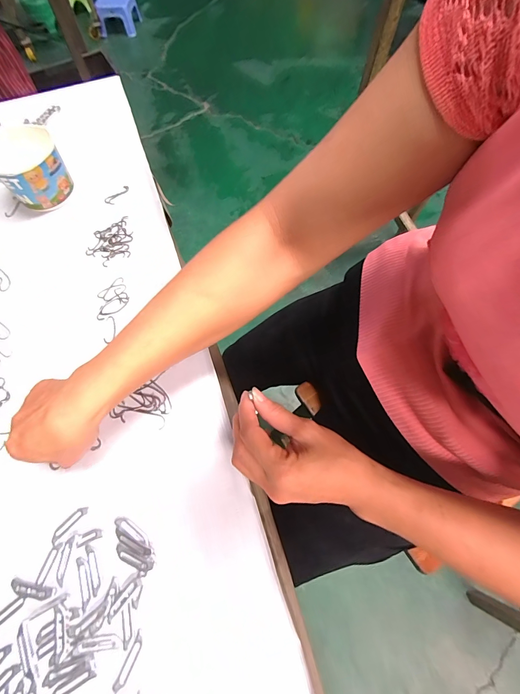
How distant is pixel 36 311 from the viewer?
0.385 metres

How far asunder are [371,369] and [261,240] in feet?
0.600

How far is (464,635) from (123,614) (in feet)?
3.501

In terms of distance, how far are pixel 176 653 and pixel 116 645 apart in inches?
1.98

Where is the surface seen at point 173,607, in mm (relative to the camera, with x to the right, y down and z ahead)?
(-75, 220, 281)

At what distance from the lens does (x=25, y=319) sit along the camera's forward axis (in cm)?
38.1

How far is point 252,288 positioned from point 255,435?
4.69 inches

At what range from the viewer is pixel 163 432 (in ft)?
1.102

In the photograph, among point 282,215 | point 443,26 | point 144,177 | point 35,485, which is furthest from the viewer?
point 144,177

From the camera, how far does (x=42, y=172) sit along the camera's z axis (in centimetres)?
39.2

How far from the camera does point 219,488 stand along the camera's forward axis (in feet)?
1.043

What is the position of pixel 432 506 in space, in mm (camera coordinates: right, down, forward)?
(129, 119, 258)

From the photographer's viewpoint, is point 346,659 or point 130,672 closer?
point 130,672

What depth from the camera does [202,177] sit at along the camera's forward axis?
150.2cm

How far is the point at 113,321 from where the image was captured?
1.255 feet

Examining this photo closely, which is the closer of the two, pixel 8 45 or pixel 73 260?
pixel 73 260

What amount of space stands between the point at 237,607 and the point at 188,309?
25.4cm

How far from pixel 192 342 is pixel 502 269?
0.210 meters

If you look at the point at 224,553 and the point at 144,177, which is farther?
the point at 144,177

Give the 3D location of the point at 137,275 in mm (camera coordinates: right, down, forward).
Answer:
(-161, -95, 405)

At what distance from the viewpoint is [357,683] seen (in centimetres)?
86.5

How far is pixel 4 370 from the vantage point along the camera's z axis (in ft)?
1.169

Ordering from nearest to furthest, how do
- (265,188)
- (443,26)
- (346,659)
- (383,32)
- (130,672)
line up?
(443,26) → (130,672) → (383,32) → (346,659) → (265,188)
